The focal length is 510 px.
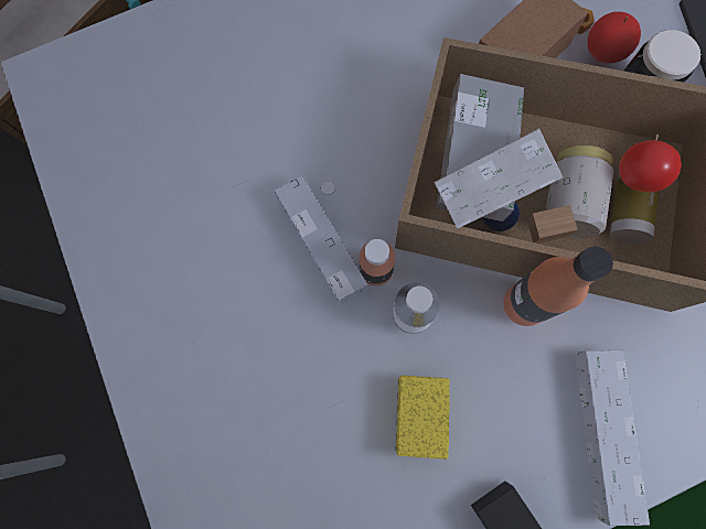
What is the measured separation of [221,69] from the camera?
2.660 feet

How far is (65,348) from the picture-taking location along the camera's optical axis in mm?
1328

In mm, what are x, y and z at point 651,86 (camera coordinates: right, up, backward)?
(377, 225, -647)

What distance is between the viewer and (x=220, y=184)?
76.2 cm

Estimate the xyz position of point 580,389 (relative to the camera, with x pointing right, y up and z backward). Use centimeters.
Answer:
(29.5, -16.2, -66.4)

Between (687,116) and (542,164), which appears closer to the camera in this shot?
(542,164)

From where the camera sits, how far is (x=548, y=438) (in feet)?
2.15

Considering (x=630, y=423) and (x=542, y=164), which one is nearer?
(x=542, y=164)

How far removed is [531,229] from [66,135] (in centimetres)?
70.2

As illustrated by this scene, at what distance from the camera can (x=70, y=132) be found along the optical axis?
0.79m

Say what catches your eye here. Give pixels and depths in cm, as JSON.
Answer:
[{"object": "bottle", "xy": [555, 287], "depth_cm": 53.6}, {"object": "block", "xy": [552, 224], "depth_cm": 61.9}, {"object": "jar", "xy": [584, 187], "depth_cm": 65.4}]

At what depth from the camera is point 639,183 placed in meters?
0.64

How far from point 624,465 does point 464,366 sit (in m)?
0.21

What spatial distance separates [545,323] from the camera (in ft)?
2.27

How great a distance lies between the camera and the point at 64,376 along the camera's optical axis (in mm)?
1311

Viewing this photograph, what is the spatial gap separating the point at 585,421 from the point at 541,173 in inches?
12.71

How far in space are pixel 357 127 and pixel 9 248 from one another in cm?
114.9

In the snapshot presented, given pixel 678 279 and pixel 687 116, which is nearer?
pixel 678 279
